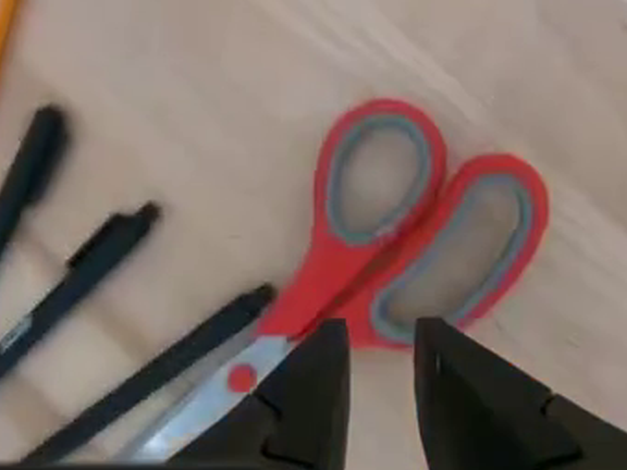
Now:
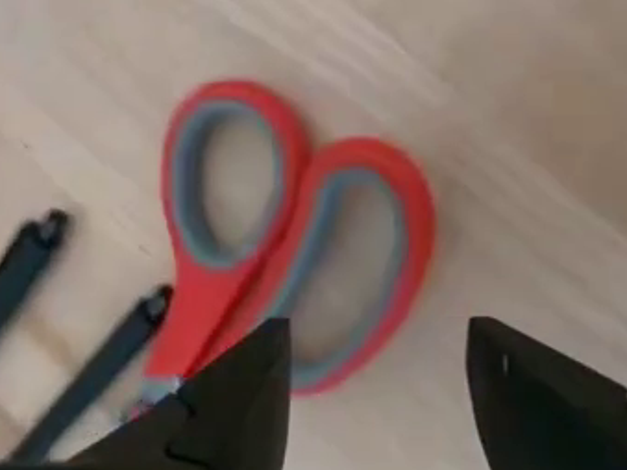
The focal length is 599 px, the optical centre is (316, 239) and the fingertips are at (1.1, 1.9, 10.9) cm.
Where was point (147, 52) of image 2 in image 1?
[260, 82]
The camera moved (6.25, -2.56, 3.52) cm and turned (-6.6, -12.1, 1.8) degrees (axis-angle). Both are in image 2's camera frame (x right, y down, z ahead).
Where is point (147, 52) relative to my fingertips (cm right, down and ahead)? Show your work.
Same point in image 1: (260, 82)
Lens distortion: small
Without the rotation = (260, 82) rotated by (6.6, 12.1, -1.8) degrees = (381, 5)
Shift in x = 381 - 147 = 234 px
Pixels from centre = 381 - 316 = 65 px
Depth = (focal length * move right - pixels from centre * move ahead) / shift = (599 * 6.25 - 65 * 3.52) / 234 = (3743.75 - 228.8) / 234 = 3514.95 / 234 = 15.0 cm
Right of the camera = (x - centre x) * depth / focal length = (147 - 316) * 15.0 / 599 = -4.2 cm
Down from the camera = (y - centre y) * depth / focal length = (52 - 239) * 15.0 / 599 = -4.7 cm
From the fingertips = (right, down, depth) - fingertips = (-4.2, -4.7, 15.0) - (1.1, 1.9, 10.9) = (-5.3, -6.6, 4.1) cm
If I closed now, would that point be between the fingertips? no
